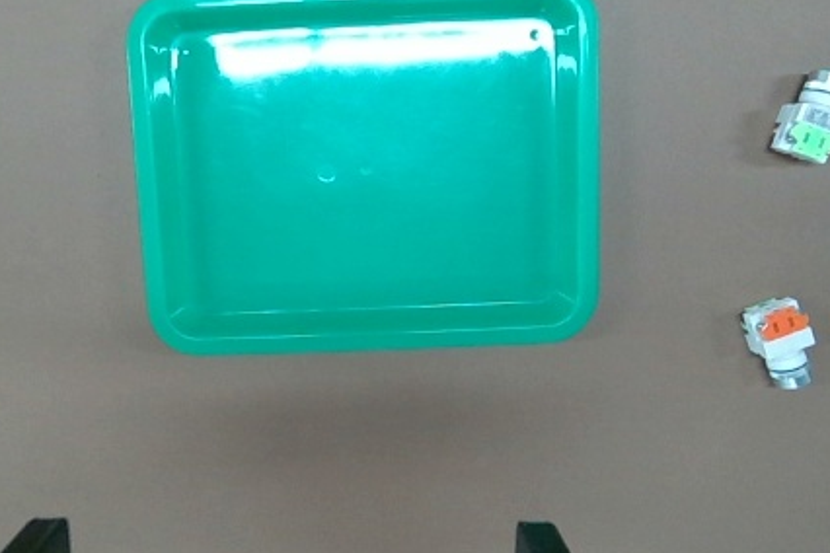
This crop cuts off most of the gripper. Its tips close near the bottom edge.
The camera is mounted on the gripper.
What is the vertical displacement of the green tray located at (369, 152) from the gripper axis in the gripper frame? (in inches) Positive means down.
-4.0

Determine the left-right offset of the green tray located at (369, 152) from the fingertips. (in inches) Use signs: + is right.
+1.1

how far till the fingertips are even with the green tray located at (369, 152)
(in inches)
16.2

